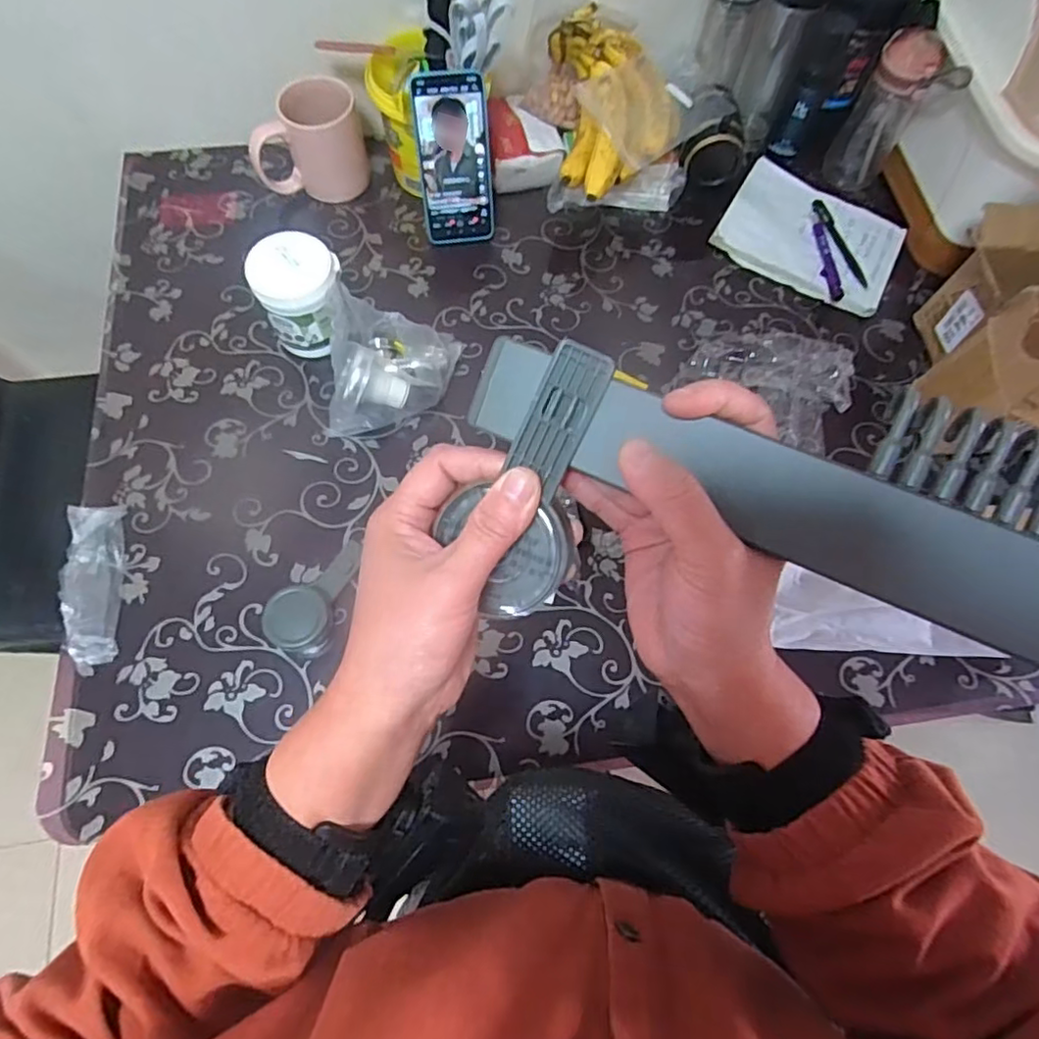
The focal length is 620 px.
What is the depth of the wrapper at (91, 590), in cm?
58.7
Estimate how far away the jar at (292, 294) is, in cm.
65.5
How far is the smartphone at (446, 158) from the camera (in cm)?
70.2
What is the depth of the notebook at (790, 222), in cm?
76.0
